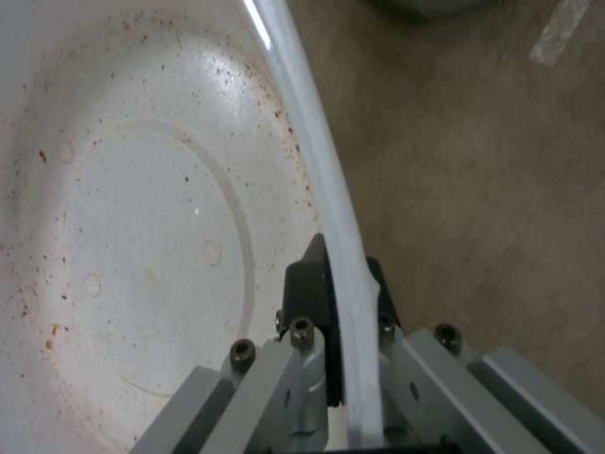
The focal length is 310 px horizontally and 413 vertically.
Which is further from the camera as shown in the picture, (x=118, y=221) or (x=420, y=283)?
(x=420, y=283)

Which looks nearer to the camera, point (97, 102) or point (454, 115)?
point (97, 102)

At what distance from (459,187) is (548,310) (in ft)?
0.851

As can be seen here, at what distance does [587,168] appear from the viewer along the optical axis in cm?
57.9

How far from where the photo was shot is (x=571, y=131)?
22.78 inches

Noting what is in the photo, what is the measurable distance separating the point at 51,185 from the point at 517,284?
756mm

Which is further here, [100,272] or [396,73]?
[396,73]

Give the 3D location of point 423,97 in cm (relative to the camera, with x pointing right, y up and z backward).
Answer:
(25.1, 20.2, -63.8)

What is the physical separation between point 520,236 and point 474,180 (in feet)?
0.408

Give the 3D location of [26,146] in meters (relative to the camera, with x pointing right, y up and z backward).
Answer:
(-0.156, 0.034, -0.173)

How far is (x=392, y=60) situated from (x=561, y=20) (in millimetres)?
296

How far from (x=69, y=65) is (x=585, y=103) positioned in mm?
771

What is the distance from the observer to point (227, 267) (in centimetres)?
17.4

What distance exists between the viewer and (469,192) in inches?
25.11

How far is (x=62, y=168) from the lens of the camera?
0.595 feet

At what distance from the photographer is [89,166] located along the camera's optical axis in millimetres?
183

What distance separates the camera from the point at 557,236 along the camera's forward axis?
60.7 centimetres

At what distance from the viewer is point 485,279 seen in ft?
2.133

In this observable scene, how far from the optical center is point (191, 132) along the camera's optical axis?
17.1cm

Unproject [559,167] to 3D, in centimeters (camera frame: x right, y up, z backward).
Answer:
(49.5, 8.7, -59.1)

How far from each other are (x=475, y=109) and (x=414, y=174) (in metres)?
0.149
